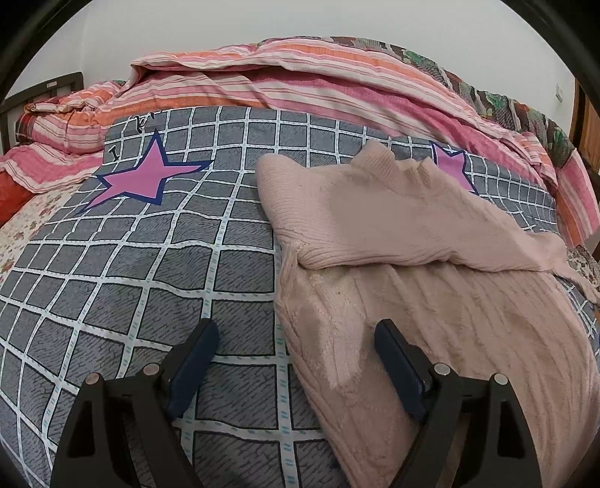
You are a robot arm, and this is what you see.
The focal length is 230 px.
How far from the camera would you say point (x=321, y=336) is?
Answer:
0.102 metres
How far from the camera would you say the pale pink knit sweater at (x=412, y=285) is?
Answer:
0.133 metres
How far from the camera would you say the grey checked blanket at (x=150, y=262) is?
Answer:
0.132 metres
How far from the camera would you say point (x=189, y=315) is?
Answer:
0.108 metres
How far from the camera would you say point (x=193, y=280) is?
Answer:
0.126 metres
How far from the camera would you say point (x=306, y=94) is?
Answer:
0.284 metres
